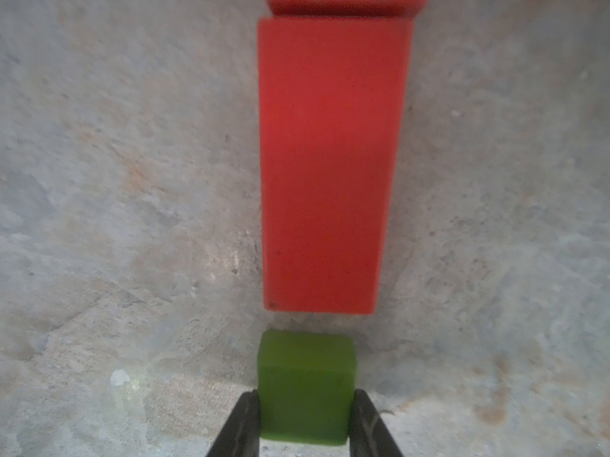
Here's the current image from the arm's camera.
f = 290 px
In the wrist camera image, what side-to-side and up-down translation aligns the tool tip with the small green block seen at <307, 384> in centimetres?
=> Correction is 0.1cm to the right and 1.2cm up.
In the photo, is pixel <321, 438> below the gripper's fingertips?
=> Yes.
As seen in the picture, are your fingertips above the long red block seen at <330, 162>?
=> No.
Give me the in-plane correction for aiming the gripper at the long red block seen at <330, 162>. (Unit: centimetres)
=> It needs 0.5cm to the right and 7.3cm up.
